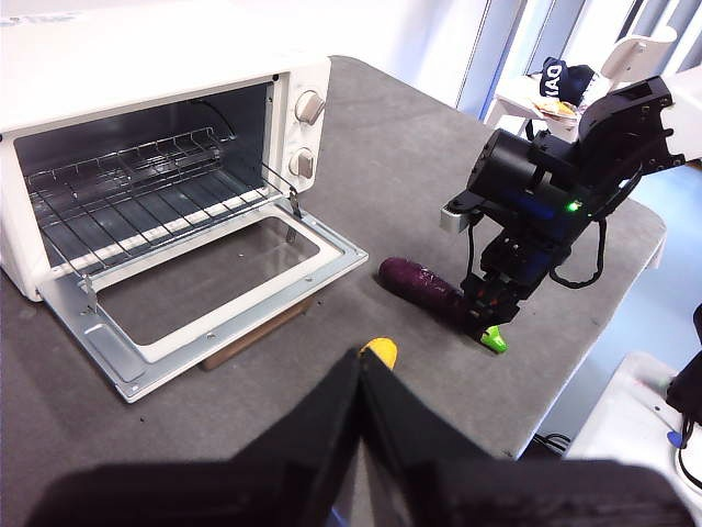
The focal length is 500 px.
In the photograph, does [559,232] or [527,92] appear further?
[527,92]

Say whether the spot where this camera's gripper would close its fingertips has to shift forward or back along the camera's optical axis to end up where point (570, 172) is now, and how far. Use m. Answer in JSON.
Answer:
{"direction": "forward", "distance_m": 0.279}

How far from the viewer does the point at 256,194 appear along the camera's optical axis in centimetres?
61.7

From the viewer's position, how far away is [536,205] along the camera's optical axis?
421 millimetres

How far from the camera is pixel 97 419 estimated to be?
1.380ft

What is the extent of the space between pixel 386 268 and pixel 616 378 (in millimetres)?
285

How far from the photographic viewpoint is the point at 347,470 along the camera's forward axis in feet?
0.33

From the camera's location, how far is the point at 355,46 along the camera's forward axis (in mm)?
1217

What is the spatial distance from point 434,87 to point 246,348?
135.3 cm

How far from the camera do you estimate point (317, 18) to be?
1.07 m

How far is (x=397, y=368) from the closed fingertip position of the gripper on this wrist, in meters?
0.41

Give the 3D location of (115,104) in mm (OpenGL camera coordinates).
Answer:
(-199, 130, -408)

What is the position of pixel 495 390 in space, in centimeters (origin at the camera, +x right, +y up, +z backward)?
(14.1, -13.1, -51.9)

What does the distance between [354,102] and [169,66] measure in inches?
21.80

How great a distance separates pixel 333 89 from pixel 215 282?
597 millimetres

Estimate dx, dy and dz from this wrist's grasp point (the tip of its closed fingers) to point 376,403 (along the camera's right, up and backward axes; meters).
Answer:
(0.002, 0.002, 0.026)

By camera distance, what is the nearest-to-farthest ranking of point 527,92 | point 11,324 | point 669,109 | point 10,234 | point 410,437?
point 410,437, point 669,109, point 10,234, point 11,324, point 527,92

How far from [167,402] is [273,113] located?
0.32 meters

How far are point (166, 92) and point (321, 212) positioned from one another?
0.962 feet

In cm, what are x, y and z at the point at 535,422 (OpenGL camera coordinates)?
(17.6, -15.7, -49.8)

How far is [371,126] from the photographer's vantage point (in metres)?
0.92

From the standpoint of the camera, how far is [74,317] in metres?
0.44

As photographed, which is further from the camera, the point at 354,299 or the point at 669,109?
the point at 354,299

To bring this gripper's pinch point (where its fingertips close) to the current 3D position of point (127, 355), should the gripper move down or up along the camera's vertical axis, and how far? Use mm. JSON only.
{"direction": "down", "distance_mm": 46}

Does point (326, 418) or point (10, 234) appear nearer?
point (326, 418)

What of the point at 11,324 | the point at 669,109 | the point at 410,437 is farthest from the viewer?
the point at 11,324

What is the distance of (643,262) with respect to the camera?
0.74 m
